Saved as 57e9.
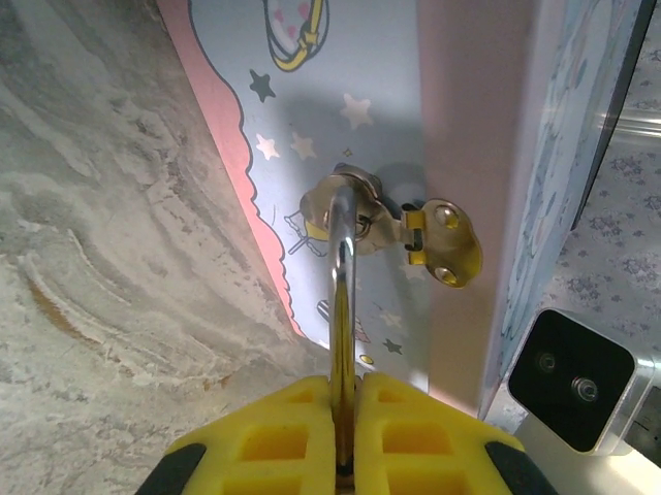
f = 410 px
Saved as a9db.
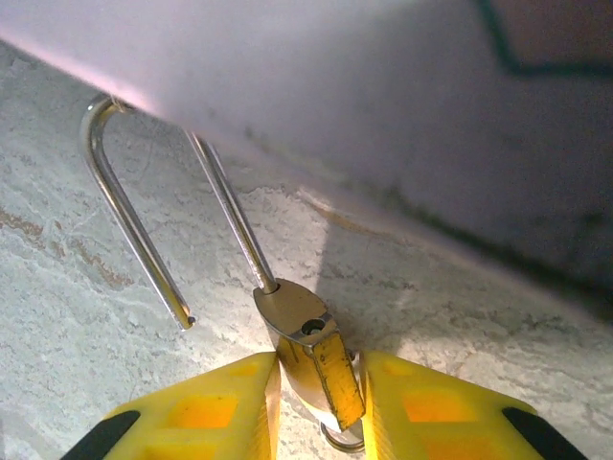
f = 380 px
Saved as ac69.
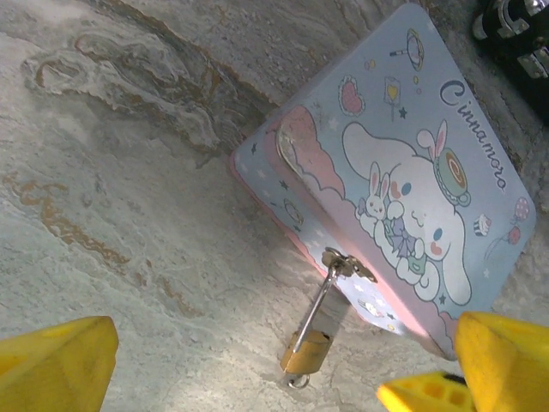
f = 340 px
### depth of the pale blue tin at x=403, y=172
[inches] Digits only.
7.0

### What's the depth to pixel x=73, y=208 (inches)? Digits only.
6.9

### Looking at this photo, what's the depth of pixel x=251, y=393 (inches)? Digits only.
8.5

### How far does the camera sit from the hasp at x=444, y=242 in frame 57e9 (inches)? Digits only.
3.0

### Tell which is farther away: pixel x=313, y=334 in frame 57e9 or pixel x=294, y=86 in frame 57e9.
pixel x=313, y=334 in frame 57e9

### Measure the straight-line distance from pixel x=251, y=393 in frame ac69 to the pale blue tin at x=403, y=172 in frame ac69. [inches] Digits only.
6.6

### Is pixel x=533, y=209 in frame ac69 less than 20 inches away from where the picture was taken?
Yes

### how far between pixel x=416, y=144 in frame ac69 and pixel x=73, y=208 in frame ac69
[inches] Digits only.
7.3

